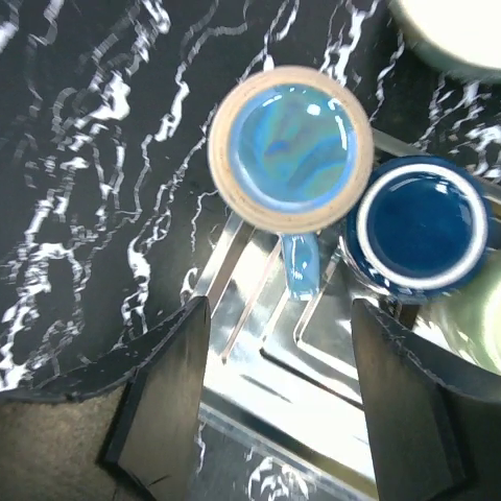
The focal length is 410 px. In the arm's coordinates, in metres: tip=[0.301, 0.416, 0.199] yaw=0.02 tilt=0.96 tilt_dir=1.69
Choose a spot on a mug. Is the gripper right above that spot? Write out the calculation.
Mug: pixel (291, 138)
Where the gripper would land: (316, 298)
Offset right in the image ≈ 0.000 m
Offset up in the image ≈ 0.081 m
Image right, in the arm's axes = (cos(yaw), sin(yaw)) = (cos(0.02), sin(0.02)) = (1.000, 0.020)
Image up, in the arm's axes = (-sin(yaw), cos(yaw)) = (-0.020, 1.000)
Move = offset right × image right + offset up × image up = 0.000 × (1.000, 0.020) + 0.081 × (-0.020, 1.000) = (-0.002, 0.081) m
Goal = tip + move = (0.301, 0.416) + (-0.002, 0.081) = (0.299, 0.497) m
Distance to move = √((-0.002)² + 0.081²) = 0.081 m
Lined up (within 0.02 m)? 0.081 ≥ 0.02, so no
